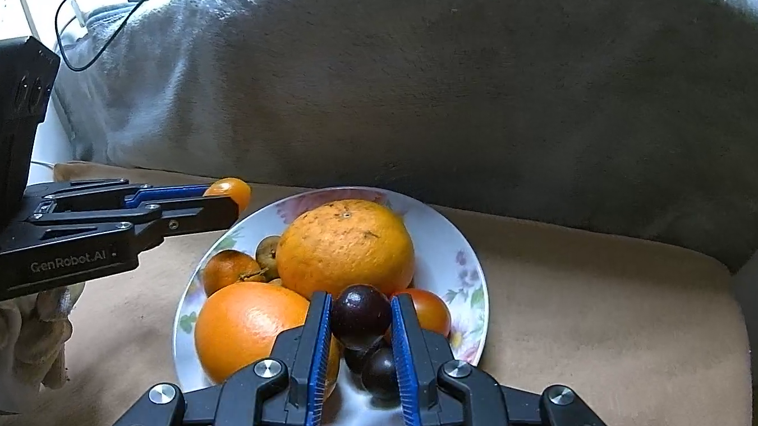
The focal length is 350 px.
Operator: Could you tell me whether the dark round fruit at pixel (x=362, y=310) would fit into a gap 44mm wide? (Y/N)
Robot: Y
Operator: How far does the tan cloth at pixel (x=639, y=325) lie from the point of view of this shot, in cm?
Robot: 14.4cm
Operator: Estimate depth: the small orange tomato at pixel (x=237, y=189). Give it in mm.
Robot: 187mm
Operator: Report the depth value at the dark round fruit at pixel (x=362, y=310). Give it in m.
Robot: 0.115m
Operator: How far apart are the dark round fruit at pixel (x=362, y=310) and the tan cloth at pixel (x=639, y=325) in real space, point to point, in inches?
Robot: 6.7in
